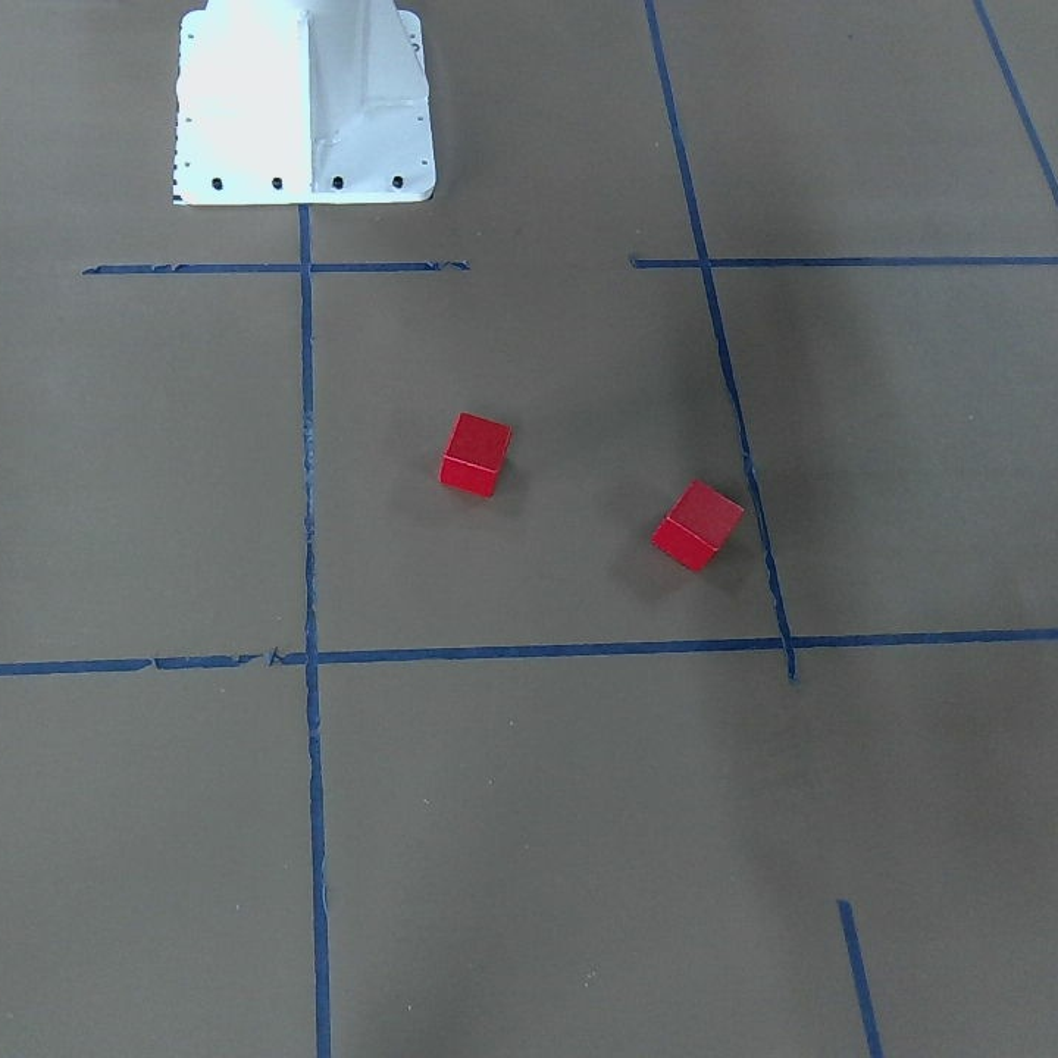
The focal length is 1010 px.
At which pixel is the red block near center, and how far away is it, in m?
(475, 456), 0.862 m
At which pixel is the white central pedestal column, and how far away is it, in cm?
(278, 100), 100.2 cm
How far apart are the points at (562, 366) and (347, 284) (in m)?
0.224
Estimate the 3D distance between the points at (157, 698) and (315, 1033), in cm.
27.7
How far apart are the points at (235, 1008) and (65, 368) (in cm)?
56.7
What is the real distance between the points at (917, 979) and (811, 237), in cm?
69.9
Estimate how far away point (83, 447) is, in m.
0.906
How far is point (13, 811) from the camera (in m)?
0.779
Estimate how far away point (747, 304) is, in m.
1.010
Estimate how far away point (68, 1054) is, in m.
0.712
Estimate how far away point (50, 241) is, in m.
1.001
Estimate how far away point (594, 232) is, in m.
1.031
